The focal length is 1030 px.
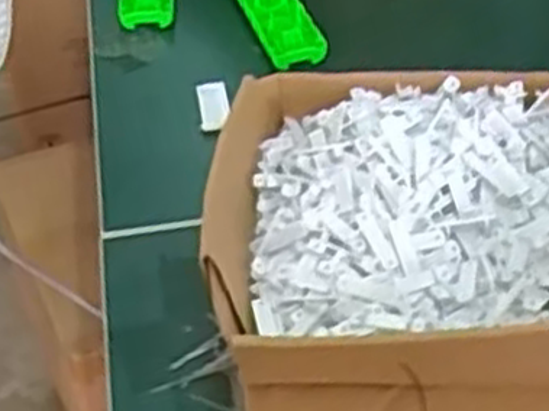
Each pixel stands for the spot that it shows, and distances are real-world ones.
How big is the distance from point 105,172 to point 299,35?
0.621ft

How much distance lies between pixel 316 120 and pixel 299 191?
65 millimetres

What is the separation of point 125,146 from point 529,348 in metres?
0.34

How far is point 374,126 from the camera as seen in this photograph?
599mm

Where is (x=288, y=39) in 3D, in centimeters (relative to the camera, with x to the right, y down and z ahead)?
(1.1, -12.4, 76.3)

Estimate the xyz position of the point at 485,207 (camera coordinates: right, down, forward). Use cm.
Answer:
(11.9, 0.1, 57.4)

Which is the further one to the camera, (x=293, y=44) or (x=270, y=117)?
(x=293, y=44)

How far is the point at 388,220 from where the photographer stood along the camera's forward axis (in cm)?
56.3

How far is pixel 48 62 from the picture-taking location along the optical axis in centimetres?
169.0

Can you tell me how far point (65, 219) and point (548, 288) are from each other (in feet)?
3.33

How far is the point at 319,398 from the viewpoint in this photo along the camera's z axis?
519 mm

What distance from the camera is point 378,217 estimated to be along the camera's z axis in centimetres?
56.3

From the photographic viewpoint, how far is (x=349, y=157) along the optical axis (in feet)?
1.94

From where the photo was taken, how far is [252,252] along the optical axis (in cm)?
56.0

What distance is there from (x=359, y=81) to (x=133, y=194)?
160 mm

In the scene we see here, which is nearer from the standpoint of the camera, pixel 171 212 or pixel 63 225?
pixel 171 212

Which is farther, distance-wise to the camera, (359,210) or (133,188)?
(133,188)

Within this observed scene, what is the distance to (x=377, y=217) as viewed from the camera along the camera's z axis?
1.846 ft

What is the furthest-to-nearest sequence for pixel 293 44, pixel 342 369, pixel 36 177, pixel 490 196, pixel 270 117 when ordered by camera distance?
pixel 36 177 > pixel 293 44 > pixel 270 117 > pixel 490 196 > pixel 342 369

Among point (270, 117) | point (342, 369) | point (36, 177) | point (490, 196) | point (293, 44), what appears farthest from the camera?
point (36, 177)

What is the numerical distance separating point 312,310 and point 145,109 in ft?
0.89

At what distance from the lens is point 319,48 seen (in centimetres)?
75.6

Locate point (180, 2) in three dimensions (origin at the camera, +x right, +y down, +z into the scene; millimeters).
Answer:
(-77, -166, 837)
